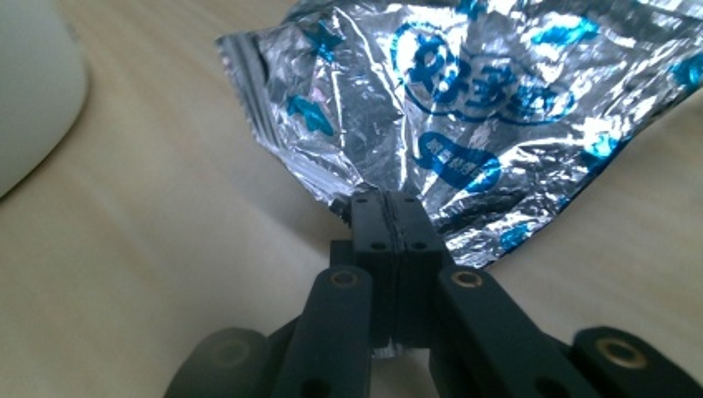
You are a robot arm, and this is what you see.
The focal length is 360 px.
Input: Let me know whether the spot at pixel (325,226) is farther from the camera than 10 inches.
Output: nope
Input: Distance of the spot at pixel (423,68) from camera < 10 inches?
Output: yep
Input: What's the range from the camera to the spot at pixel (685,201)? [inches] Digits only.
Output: 5
